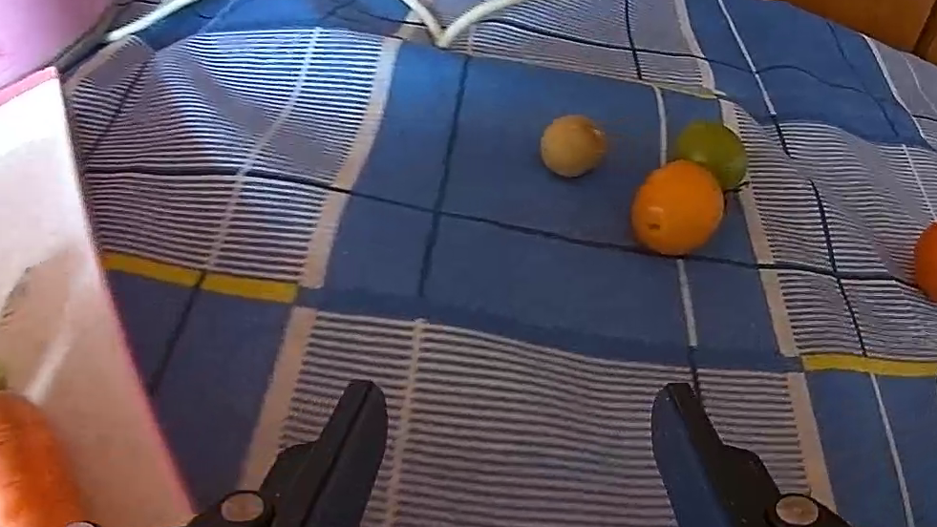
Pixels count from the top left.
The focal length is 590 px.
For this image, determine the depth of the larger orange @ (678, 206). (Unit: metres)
0.211
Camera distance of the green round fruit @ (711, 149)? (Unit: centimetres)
23.5
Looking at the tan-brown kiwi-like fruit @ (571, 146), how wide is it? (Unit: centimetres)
2.7
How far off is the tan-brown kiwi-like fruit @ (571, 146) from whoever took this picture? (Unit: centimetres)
23.5
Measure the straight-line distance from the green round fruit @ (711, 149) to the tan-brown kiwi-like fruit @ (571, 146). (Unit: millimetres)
59
